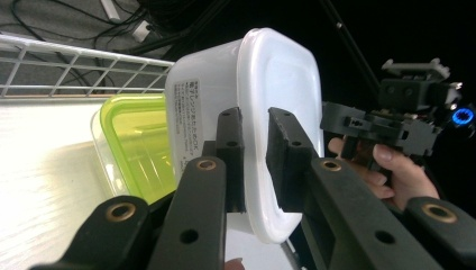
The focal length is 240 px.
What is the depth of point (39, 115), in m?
0.165
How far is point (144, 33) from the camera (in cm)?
164.6
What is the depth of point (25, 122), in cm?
15.7
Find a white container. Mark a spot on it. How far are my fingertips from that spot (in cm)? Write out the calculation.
Where the fingertips would meet: at (248, 124), depth ~ 10.8 cm
White container: at (255, 73), depth ~ 12.2 cm
Ahead = object depth - fingertip depth = 12.2 - 10.8 = 1.4 cm
Right of the fingertips ~ 0.4 cm
Down from the fingertips ~ -2.6 cm
Distance = sqrt(ahead**2 + right**2 + down**2) = sqrt(1.4**2 + 0.4**2 + (-2.6)**2) = 3.0 cm
